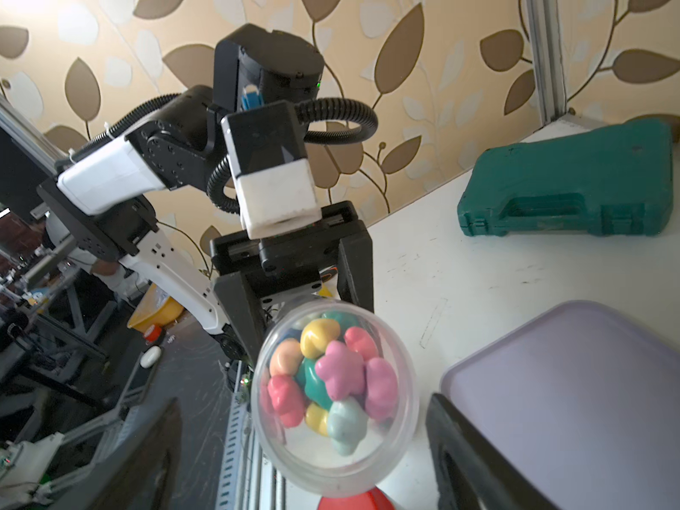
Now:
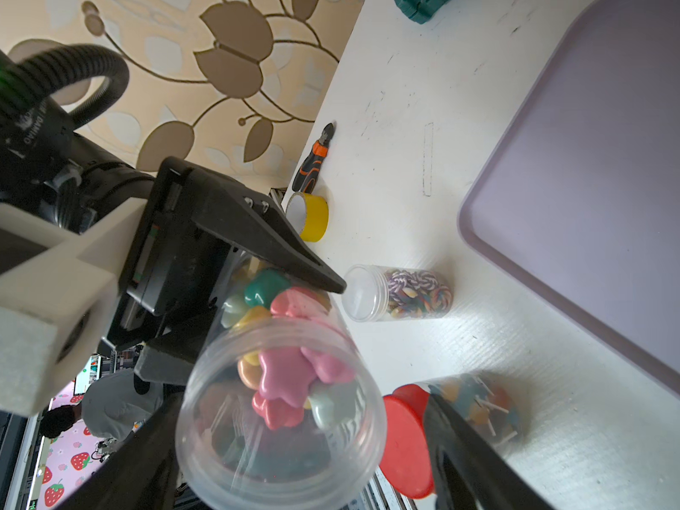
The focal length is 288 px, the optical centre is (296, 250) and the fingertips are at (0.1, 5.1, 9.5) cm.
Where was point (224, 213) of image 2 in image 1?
[360, 254]
